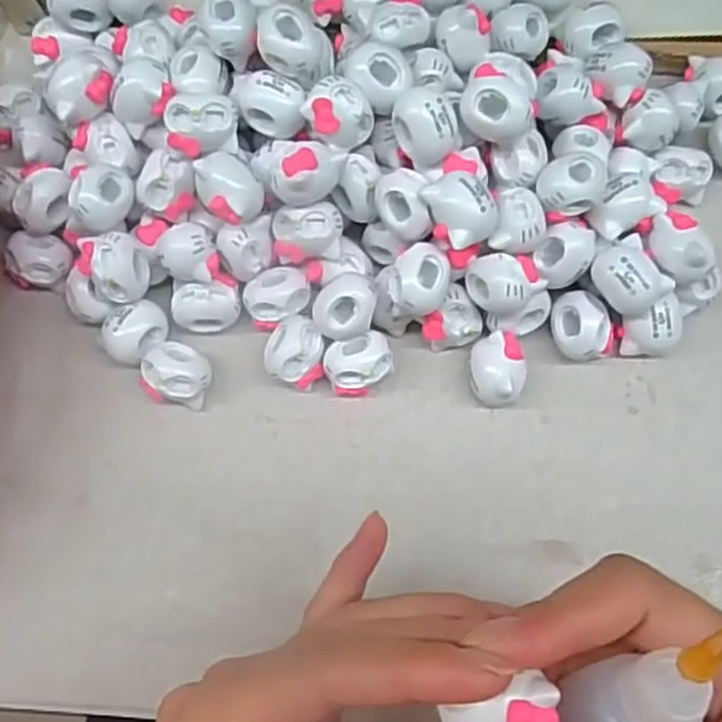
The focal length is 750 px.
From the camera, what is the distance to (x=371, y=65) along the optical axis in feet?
0.869

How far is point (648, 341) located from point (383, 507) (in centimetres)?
11.5

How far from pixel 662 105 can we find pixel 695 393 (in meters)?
0.109

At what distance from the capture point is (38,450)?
281 millimetres

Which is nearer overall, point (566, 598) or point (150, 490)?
point (566, 598)

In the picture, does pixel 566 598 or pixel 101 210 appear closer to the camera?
pixel 566 598

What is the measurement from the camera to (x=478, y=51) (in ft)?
0.938

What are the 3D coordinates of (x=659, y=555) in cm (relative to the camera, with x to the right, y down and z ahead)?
(10.7, 7.0, 26.9)

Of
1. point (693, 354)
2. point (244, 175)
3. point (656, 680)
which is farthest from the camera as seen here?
point (693, 354)

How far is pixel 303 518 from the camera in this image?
0.273m

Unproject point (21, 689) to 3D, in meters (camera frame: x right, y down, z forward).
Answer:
(-0.118, 0.114, 0.259)

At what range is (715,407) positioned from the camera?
0.936 feet

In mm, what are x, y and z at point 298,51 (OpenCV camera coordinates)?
(-22, -107, 259)

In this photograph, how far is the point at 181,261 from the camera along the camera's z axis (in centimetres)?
27.1

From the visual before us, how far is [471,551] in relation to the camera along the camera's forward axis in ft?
0.877

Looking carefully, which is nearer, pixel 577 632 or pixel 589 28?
pixel 577 632

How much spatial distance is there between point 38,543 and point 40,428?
43 mm

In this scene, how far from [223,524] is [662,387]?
0.568 ft

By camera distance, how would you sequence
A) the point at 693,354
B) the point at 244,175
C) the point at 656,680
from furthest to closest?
the point at 693,354
the point at 244,175
the point at 656,680

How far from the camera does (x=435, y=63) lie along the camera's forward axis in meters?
0.282

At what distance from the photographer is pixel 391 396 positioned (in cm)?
28.8

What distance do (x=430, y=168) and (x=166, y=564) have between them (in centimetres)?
17.1

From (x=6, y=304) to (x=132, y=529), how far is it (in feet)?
0.351
